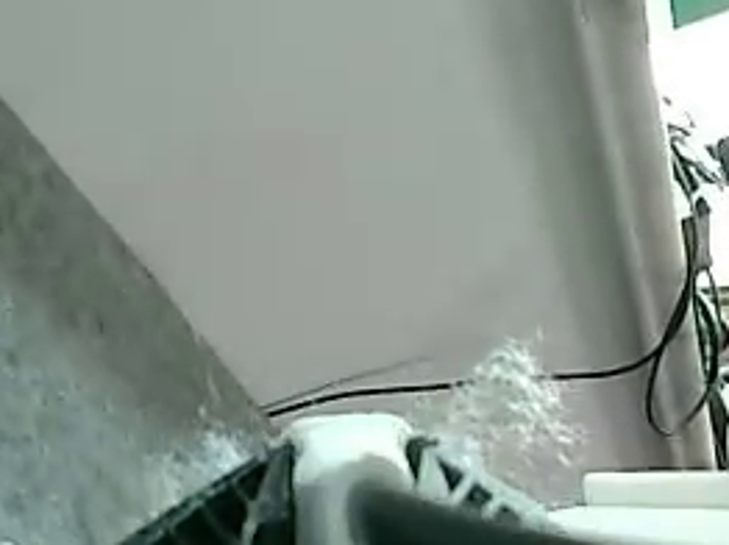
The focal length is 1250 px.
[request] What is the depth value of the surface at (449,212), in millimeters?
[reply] 651 millimeters, roughly.
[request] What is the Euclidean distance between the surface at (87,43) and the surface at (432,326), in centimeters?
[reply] It comes to 28 centimeters.
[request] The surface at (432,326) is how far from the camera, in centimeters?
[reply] It's 72 centimeters away.
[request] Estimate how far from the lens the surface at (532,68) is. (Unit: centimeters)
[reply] Somewhere near 59 centimeters.
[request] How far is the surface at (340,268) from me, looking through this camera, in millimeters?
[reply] Depth: 663 millimeters.
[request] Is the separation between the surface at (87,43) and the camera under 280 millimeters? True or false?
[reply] False
